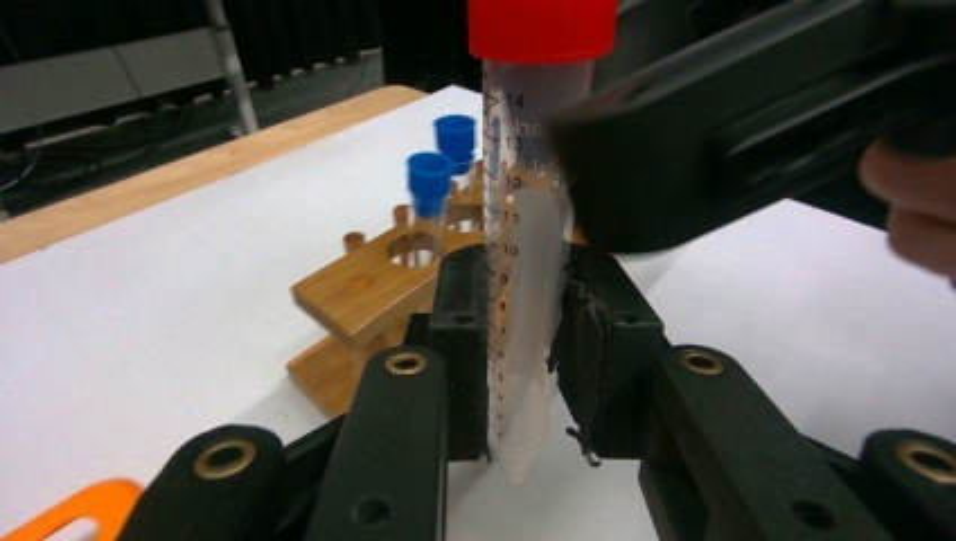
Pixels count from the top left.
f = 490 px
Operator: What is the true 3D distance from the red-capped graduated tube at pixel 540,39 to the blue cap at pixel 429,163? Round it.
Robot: About 0.12 metres.
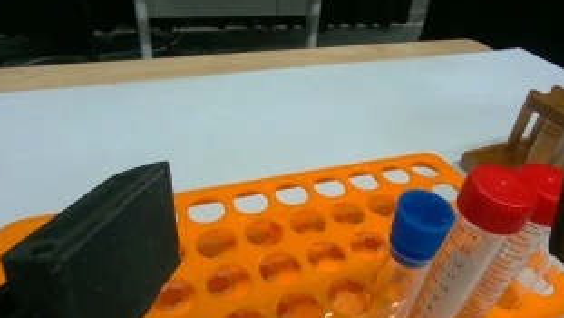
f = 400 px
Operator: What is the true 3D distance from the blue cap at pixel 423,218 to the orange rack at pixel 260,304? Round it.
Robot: About 0.08 metres.
